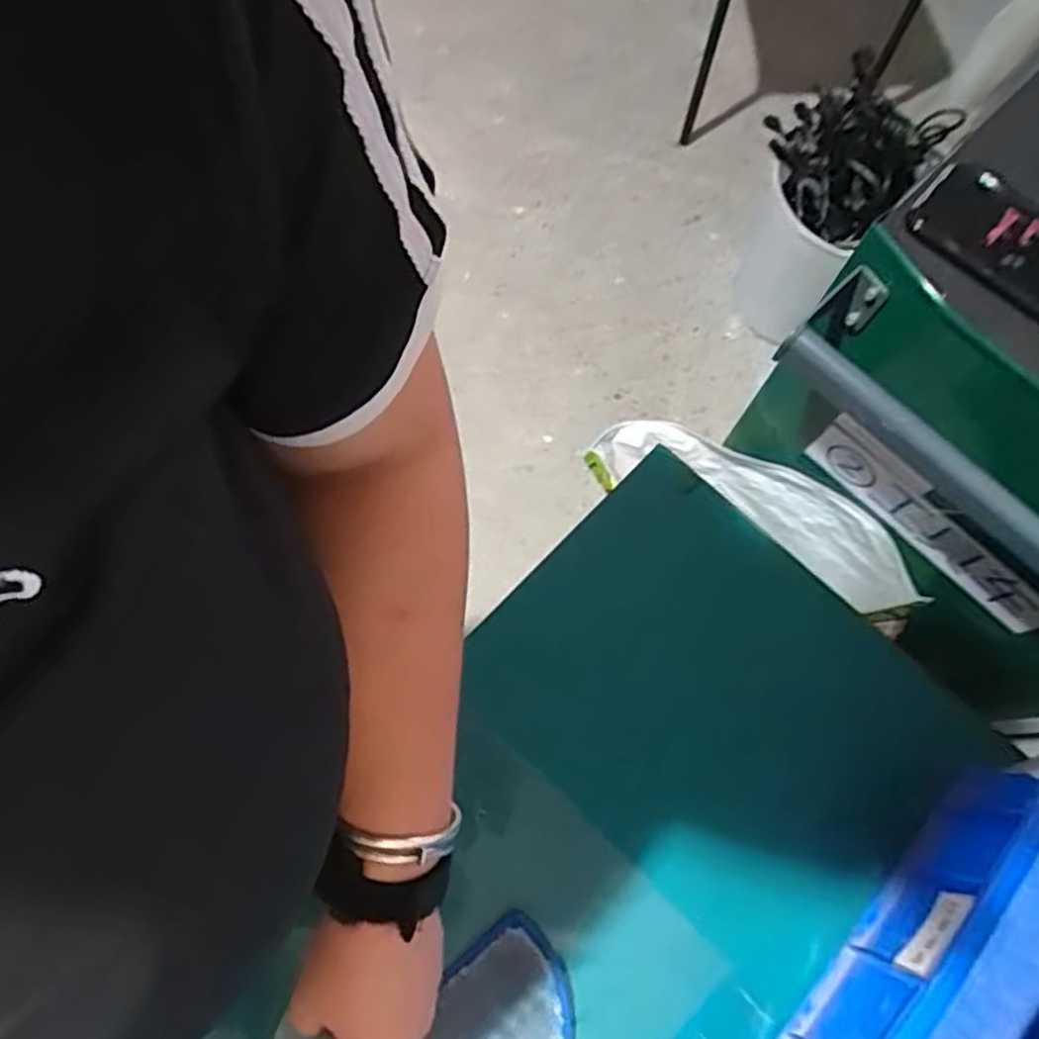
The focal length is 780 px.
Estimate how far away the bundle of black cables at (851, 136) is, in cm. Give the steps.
Edges: (959, 109), (828, 244)
True span: about 29.1 cm
Span in the image = sqrt((959 - 828)^2 + (244 - 109)^2) = 188 px
Distance = focal length * true span / span in the image = 780 * 29.1 / 188 = 120.7 cm
